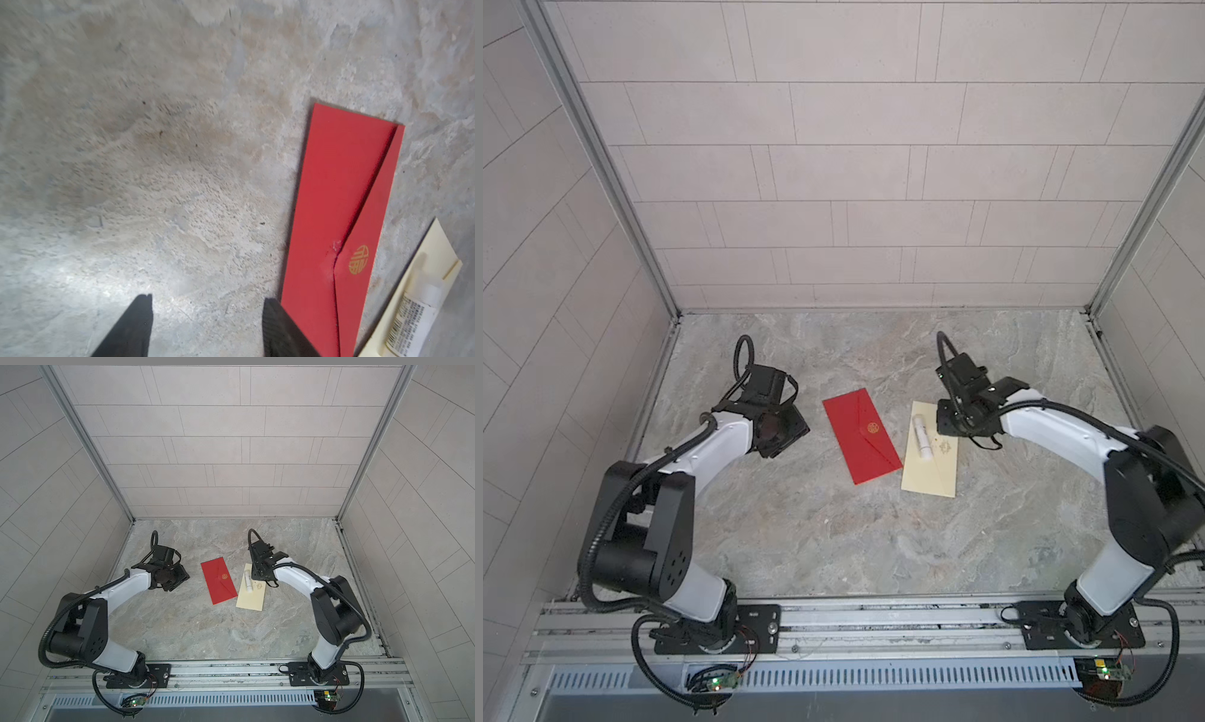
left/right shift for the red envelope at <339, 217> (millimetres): right 107
